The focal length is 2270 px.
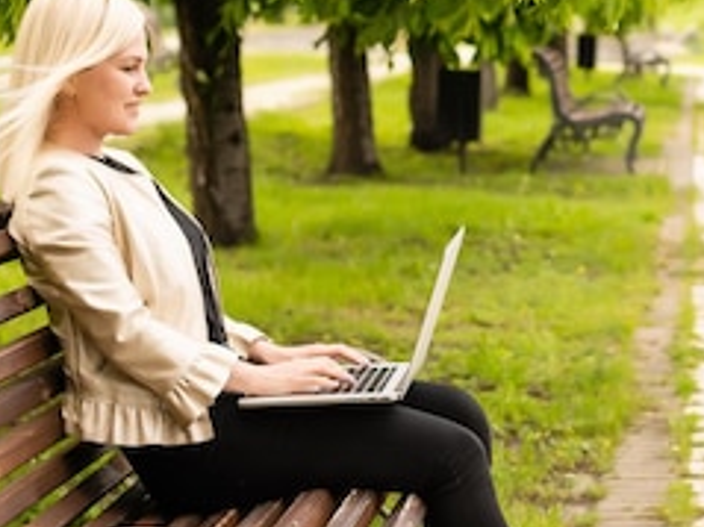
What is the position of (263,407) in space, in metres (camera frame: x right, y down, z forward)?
(-0.18, 0.30, 4.69)

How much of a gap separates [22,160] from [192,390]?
1.84 feet

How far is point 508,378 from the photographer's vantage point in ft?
30.9

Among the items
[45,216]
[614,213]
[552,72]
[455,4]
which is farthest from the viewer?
[552,72]

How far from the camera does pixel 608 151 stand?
2311 cm

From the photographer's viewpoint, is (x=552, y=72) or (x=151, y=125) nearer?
(x=552, y=72)

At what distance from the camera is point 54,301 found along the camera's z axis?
180 inches

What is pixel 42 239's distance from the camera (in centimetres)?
445

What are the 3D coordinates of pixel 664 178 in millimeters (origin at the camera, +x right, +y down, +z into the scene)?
(2804, -773, 20287)

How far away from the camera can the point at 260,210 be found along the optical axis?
1626 cm

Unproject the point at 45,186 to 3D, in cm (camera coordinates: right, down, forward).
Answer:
(-59, -15, 447)

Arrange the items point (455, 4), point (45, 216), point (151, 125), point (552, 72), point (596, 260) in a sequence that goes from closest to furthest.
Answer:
point (45, 216) < point (455, 4) < point (596, 260) < point (552, 72) < point (151, 125)

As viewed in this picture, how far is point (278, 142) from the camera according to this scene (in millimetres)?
22707

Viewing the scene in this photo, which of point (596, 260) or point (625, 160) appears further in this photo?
point (625, 160)

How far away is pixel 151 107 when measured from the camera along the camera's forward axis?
31.1 metres

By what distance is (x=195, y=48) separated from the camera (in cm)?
1355

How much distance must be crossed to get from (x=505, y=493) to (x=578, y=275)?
582 centimetres

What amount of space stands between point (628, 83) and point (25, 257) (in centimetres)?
3307

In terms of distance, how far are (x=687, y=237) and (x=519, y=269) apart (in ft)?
8.55

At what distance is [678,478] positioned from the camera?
7.73 meters

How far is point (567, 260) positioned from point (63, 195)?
9525 millimetres

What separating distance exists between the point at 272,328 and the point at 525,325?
126 centimetres
